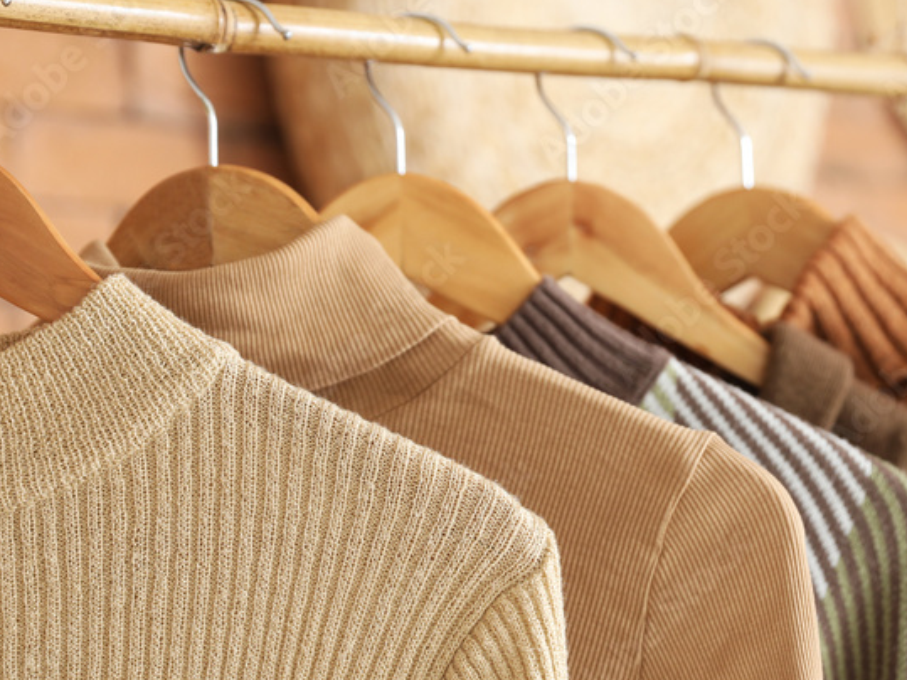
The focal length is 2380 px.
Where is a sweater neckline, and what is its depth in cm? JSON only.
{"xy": [315, 315], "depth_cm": 99.1}
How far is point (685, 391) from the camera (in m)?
1.062
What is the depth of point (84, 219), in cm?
158.5
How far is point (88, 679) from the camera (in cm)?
91.8
